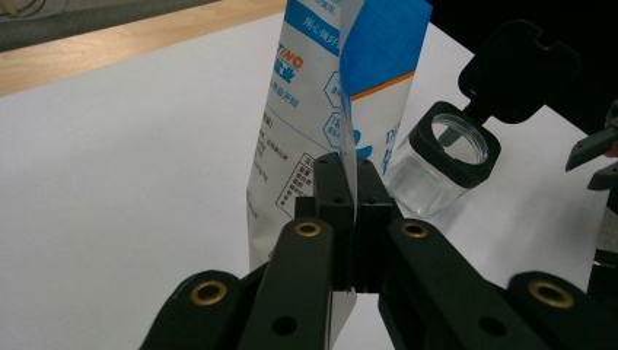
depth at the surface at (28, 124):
257mm
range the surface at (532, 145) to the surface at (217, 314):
530mm
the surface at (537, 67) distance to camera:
268mm
